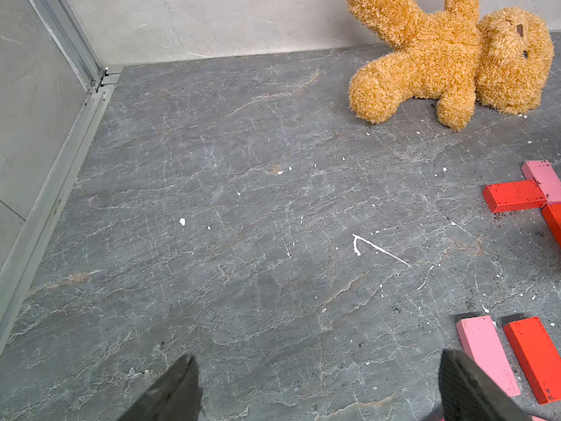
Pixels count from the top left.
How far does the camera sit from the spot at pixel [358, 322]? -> Roughly 299 millimeters.
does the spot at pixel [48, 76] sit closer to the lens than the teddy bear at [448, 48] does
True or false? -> False.
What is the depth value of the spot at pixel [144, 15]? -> Roughly 548 millimeters.
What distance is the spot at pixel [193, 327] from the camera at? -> Roughly 321 millimeters.
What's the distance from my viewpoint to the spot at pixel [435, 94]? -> Roughly 429 millimeters.
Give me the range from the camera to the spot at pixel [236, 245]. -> Roughly 362 millimeters.
